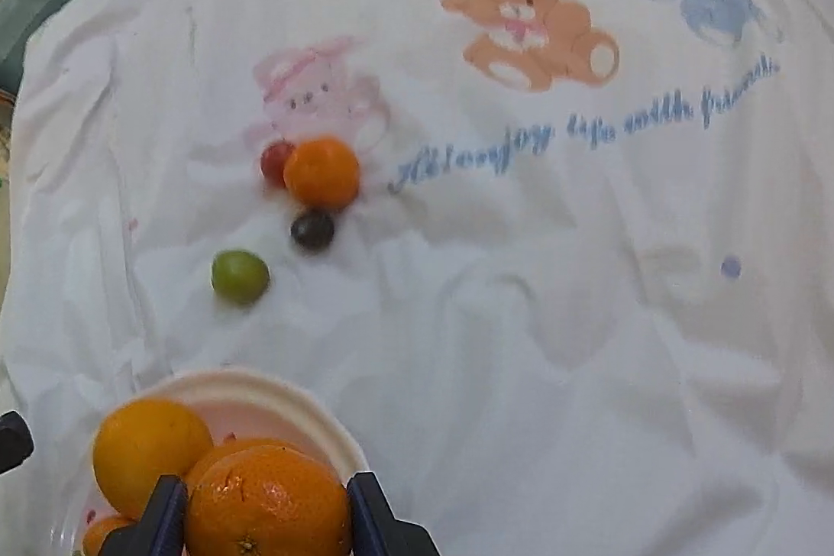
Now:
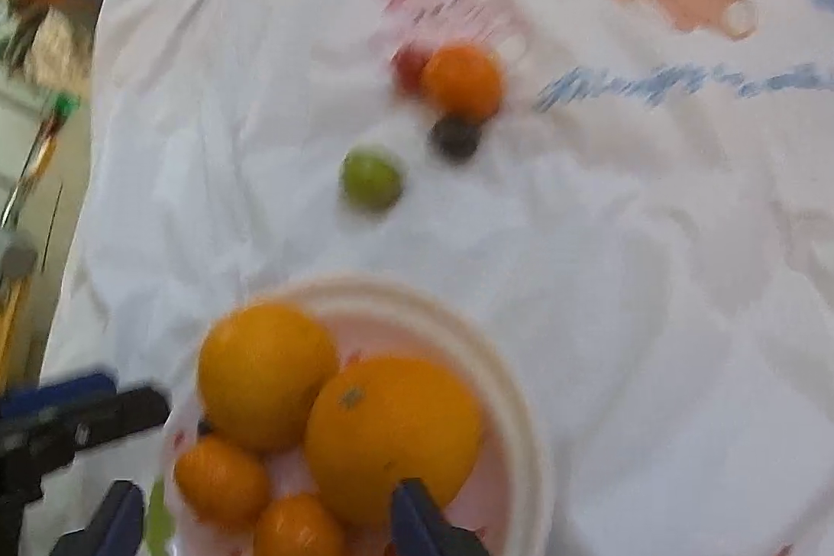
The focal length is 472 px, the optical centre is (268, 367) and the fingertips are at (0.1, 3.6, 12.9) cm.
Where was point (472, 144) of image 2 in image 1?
[329, 234]
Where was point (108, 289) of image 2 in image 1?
[24, 385]
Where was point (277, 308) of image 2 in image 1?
[154, 404]
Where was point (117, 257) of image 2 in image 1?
[30, 355]
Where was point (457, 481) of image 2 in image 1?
[320, 545]
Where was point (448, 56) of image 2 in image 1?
[307, 152]
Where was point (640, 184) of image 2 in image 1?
[484, 253]
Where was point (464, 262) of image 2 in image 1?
[319, 347]
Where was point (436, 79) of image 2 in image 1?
[293, 177]
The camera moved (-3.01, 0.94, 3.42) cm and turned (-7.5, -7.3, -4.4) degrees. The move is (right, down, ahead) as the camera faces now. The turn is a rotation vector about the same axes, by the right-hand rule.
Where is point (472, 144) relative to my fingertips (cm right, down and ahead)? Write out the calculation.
Same point in image 1: (329, 234)
Lens distortion: too large to triangulate
Depth ~ 19.8 cm
Right of the camera ~ 10.1 cm
Down from the camera ~ -11.0 cm
From the fingertips = (right, down, depth) - fingertips = (10.1, -11.0, 19.8) - (0.1, 3.6, 12.9) = (10.0, -14.6, 6.9) cm
Would the fingertips close on that exact spot? no
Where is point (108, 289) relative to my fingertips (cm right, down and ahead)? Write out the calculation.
Same point in image 1: (24, 385)
Lens distortion: too large to triangulate
Depth ~ 29.3 cm
Right of the camera ~ -10.5 cm
Down from the camera ~ -5.1 cm
From the fingertips = (right, down, depth) - fingertips = (-10.5, -5.1, 29.3) - (0.1, 3.6, 12.9) = (-10.6, -8.7, 16.4) cm
Would the fingertips close on that exact spot? no
